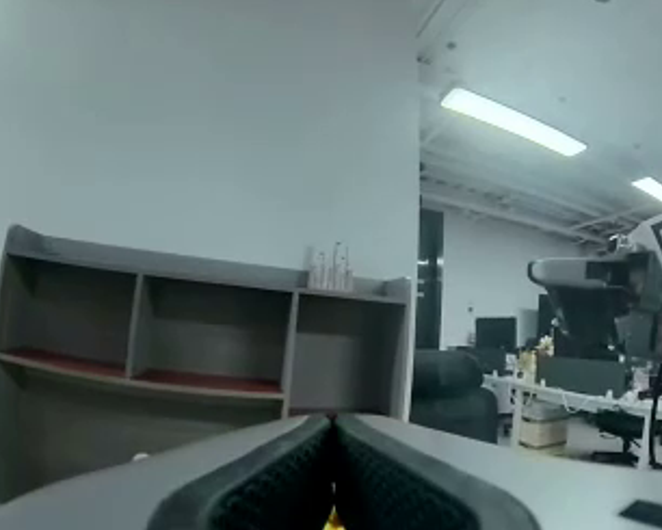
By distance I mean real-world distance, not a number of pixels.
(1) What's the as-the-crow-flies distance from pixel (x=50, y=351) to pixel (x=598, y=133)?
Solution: 317.2 cm
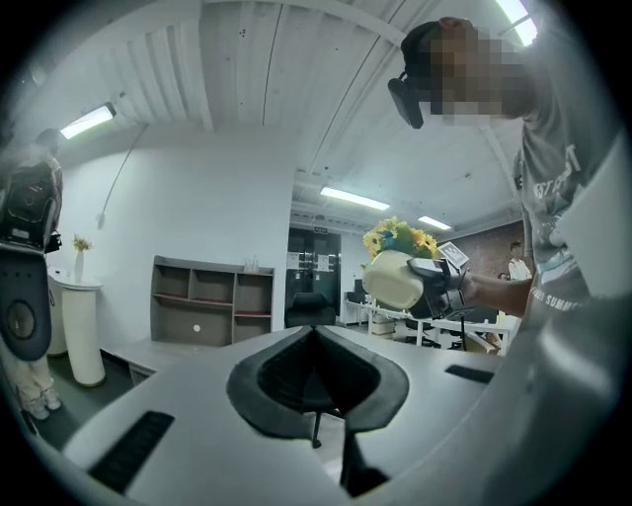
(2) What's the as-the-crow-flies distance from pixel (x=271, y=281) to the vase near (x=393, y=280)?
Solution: 75.9 cm
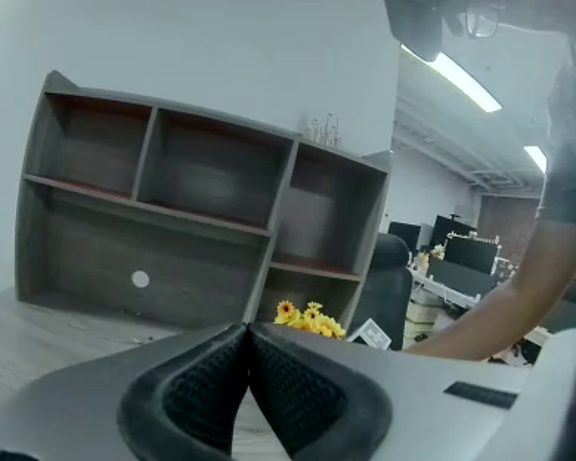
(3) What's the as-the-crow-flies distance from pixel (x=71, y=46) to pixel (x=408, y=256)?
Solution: 137.7 cm
